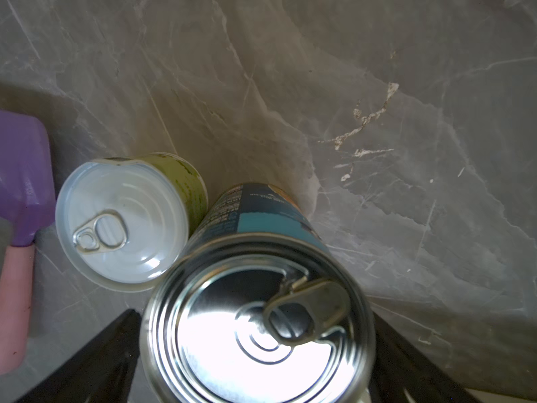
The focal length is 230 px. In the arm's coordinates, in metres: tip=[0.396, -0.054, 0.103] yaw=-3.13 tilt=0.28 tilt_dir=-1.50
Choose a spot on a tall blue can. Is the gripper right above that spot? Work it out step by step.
Tall blue can: at (255, 314)
Where the gripper would land: (245, 322)
Gap right in the picture ≈ 0.004 m
Gap up in the picture ≈ 0.011 m
Picture right, in the arm's axes = (cos(yaw), sin(yaw)) = (cos(-3.13), sin(-3.13)) = (-1.000, -0.012)
Picture up, in the arm's axes = (-sin(yaw), cos(yaw)) = (0.012, -1.000)
Move = gap right × picture right + gap up × picture up = 0.004 × (-1.000, -0.012) + 0.011 × (0.012, -1.000) = (-0.004, -0.011) m
Goal = tip + move = (0.396, -0.054) + (-0.004, -0.011) = (0.392, -0.065) m
Length of the move = √((-0.004)² + (-0.011)²) = 0.012 m
Lined up (within 0.02 m)? 0.012 < 0.02, so yes
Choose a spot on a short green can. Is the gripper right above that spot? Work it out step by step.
Short green can: at (121, 223)
Where the gripper would land: (245, 322)
Gap right in the picture ≈ -0.072 m
Gap up in the picture ≈ 0.029 m
Picture right, in the arm's axes = (cos(yaw), sin(yaw)) = (cos(-3.13), sin(-3.13)) = (-1.000, -0.012)
Picture up, in the arm's axes = (-sin(yaw), cos(yaw)) = (0.012, -1.000)
Move = gap right × picture right + gap up × picture up = -0.072 × (-1.000, -0.012) + 0.029 × (0.012, -1.000) = (0.072, -0.028) m
Goal = tip + move = (0.396, -0.054) + (0.072, -0.028) = (0.468, -0.082) m
Length of the move = √(0.072² + (-0.028)²) = 0.077 m
Lined up (within 0.02 m)? 0.077 ≥ 0.02, so no
